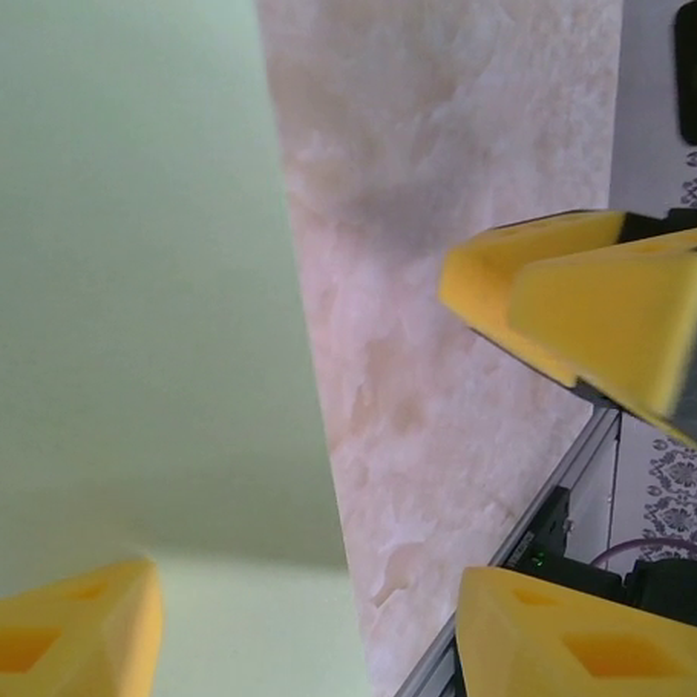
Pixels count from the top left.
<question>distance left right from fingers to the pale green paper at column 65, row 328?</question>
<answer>Left 0.032 meters</answer>
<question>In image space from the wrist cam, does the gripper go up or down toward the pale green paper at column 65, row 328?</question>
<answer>Up</answer>
